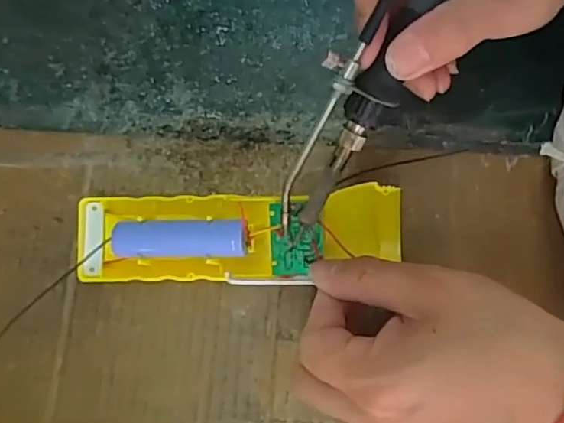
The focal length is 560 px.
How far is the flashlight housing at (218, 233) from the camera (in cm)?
27.5
